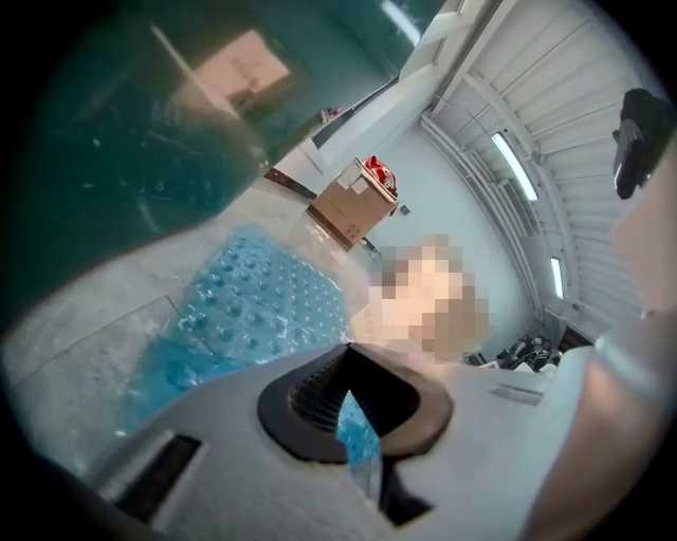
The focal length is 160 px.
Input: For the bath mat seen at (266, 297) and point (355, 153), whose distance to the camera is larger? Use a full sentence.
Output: Of the bath mat seen at (266, 297) and point (355, 153), the more distant from the viewpoint is point (355, 153).
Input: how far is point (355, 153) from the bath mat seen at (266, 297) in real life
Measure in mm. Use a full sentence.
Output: A string stretched from the bath mat seen at (266, 297) to point (355, 153) would measure 2112 millimeters.
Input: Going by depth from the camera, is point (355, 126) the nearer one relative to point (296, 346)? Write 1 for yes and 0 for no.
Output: 0
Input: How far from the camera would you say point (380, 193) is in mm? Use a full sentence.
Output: From where the picture was taken, point (380, 193) is about 1058 millimeters away.
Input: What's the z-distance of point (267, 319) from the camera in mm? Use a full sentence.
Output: The estimated depth of point (267, 319) from the camera is 262 millimeters.
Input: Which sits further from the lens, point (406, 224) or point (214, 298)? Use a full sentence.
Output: Ranking point (214, 298) and point (406, 224) by depth, the farther comes out as point (406, 224).
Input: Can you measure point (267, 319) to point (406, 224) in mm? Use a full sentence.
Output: Point (267, 319) and point (406, 224) sit about 3169 millimeters from each other.
